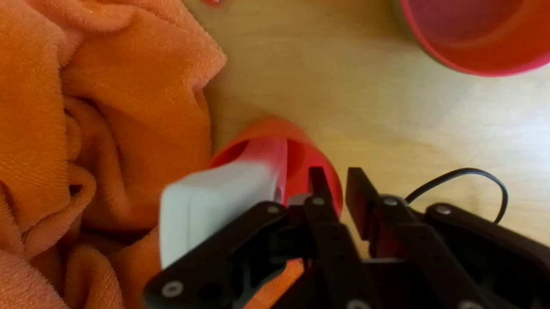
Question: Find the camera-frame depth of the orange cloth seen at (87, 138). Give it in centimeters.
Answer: 20.4

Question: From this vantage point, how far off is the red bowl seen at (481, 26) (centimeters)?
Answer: 20.8

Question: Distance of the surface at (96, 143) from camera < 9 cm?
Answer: no

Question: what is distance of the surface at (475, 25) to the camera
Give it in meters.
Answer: 0.208

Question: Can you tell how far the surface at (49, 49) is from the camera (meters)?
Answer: 0.159

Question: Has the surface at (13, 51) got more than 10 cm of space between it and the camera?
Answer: yes

